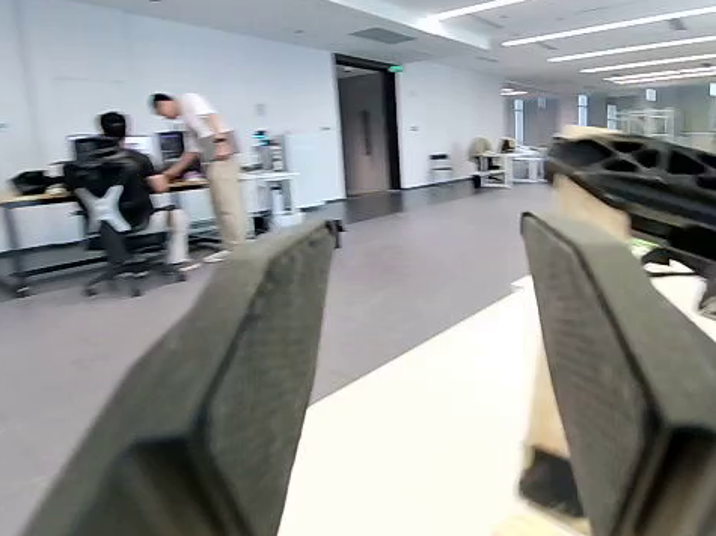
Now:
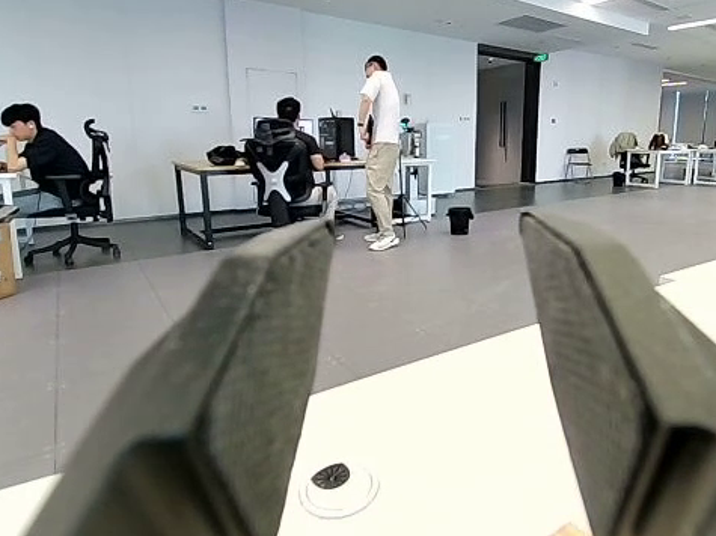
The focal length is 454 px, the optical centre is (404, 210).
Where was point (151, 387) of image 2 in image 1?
on the gripper
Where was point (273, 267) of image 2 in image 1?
on the gripper
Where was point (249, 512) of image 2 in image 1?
on the gripper
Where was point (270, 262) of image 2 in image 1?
on the gripper
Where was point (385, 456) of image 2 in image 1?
out of view
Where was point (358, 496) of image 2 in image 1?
out of view
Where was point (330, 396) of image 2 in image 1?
hidden
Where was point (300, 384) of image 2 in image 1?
on the gripper
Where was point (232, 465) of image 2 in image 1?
on the gripper
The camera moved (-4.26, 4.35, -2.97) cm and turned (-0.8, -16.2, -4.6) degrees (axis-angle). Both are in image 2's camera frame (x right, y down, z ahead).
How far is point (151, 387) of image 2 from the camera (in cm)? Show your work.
Match in image 1: it moves with the camera, so can't triangulate
Estimated depth ≈ 5.8 cm
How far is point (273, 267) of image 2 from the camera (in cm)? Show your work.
Match in image 1: it moves with the camera, so can't triangulate
Estimated depth ≈ 6.9 cm
